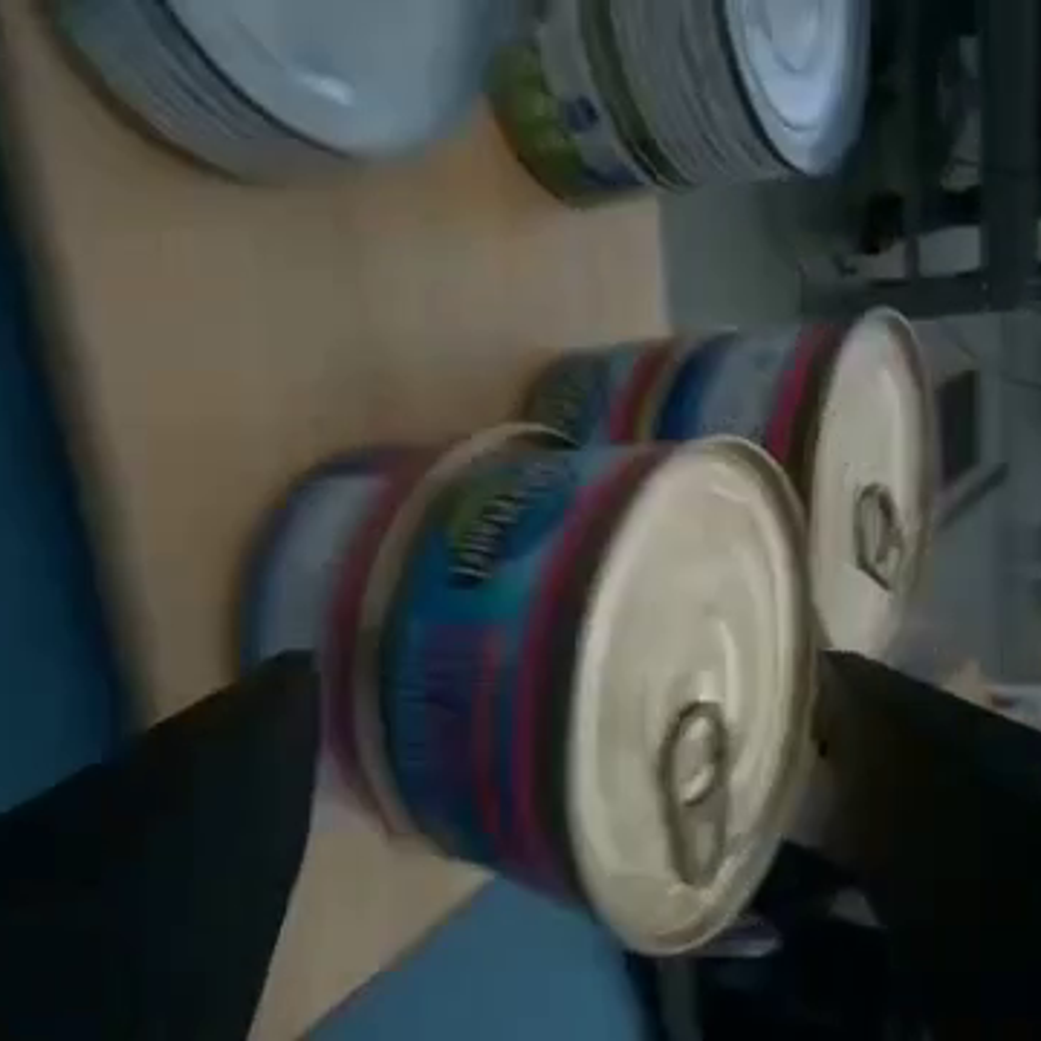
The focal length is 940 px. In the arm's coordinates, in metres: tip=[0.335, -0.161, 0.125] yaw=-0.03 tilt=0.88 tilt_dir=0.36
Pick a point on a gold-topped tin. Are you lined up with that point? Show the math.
Gold-topped tin: at (617, 680)
Where the gripper would land, going straight down: (157, 606)
Offset right in the picture ≈ 0.026 m
Offset up in the picture ≈ -0.005 m
Picture right, in the arm's axes = (cos(yaw), sin(yaw)) = (cos(-0.03), sin(-0.03)) = (1.000, -0.030)
Picture up, in the arm's axes = (-sin(yaw), cos(yaw)) = (0.030, 1.000)
Move = offset right * picture right + offset up * picture up = 0.026 * (1.000, -0.030) + (-0.005) * (0.030, 1.000) = (0.026, -0.006) m
Goal = tip + move = (0.335, -0.161) + (0.026, -0.006) = (0.361, -0.167) m
Distance to move = sqrt(0.026^2 + (-0.006)^2) = 0.027 m
Lined up (within 0.02 m)? 0.027 >= 0.02, so no
